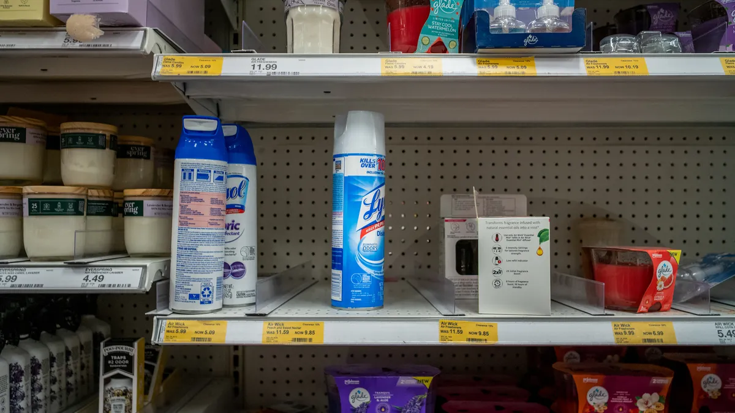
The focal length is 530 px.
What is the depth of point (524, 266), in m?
0.676
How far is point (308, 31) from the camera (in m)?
0.711
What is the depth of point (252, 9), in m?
0.980
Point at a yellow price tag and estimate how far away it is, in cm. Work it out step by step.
Pixel: (644, 332)
Edge pixels: (612, 332), (675, 333)
Apparent size = √((675 − 612)² + (333 − 332)²) = 63 px
True size ≈ 7.7 cm
Depth = focal length × true size / apparent size = 530 × 7.7 / 63 = 64.8 cm
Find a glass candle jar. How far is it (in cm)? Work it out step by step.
Pixel: (54, 222)
Edge pixels: (50, 260), (56, 186)
Apparent size = √((56 − 50)² + (260 − 186)²) = 74 px
True size ≈ 9.7 cm
Depth = focal length × true size / apparent size = 530 × 9.7 / 74 = 69.5 cm
